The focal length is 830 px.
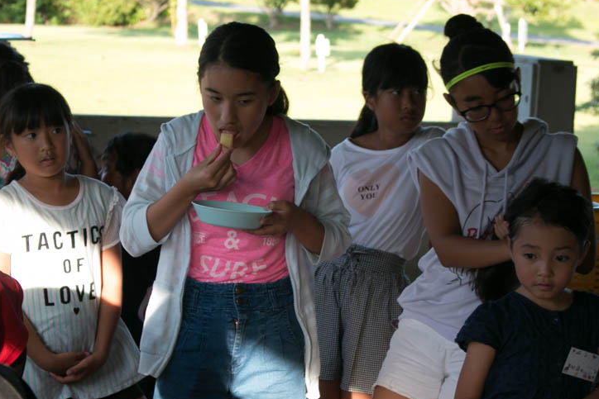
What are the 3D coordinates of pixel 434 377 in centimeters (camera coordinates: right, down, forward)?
(39, 51, 234)

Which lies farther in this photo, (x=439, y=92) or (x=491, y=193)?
(x=439, y=92)

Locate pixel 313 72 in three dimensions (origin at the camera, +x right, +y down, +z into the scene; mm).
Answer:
(408, -3575, 23190)

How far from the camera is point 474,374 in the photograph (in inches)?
79.8

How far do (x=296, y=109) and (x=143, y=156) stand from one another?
48.5 feet

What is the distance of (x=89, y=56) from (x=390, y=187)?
22.5m

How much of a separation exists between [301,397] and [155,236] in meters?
0.60

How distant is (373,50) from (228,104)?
1.03 m

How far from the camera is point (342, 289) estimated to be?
2.82 meters

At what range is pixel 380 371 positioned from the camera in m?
2.57

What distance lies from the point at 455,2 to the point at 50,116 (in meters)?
26.6

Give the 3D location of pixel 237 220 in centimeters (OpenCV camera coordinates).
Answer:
(-15, 5, 198)

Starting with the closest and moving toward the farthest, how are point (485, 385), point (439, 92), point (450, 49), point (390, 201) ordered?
1. point (485, 385)
2. point (450, 49)
3. point (390, 201)
4. point (439, 92)

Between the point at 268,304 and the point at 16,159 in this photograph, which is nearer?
the point at 268,304

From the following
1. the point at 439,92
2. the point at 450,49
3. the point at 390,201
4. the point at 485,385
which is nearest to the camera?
the point at 485,385

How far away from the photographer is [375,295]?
2.81m

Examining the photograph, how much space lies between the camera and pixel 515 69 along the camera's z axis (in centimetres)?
238

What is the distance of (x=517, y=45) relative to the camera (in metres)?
27.1

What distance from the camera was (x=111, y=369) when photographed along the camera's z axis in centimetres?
265

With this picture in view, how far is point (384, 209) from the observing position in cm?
284

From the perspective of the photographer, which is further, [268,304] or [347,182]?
[347,182]

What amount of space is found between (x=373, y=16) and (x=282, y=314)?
3756 centimetres

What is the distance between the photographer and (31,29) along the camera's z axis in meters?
27.9
